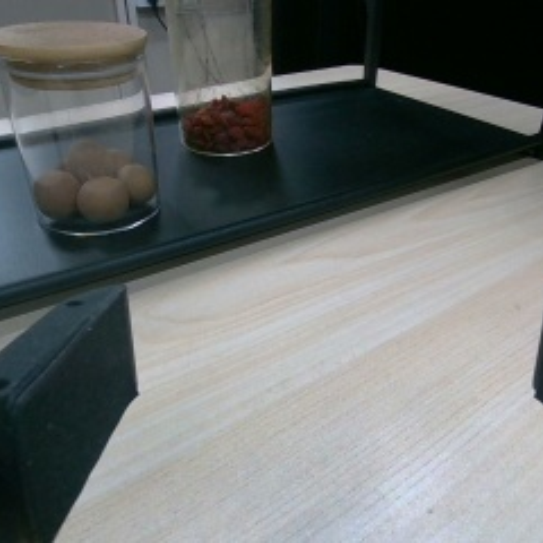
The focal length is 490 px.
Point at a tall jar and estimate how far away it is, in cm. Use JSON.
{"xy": [71, 69], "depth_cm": 19.9}
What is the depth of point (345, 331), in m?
0.197
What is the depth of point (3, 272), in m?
0.213
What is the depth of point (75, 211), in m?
0.231
